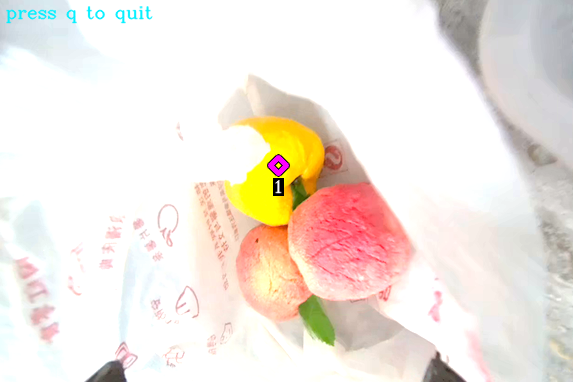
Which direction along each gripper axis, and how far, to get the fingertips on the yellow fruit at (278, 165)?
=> left by 0.1 centimeters, up by 2.9 centimeters and forward by 9.8 centimeters
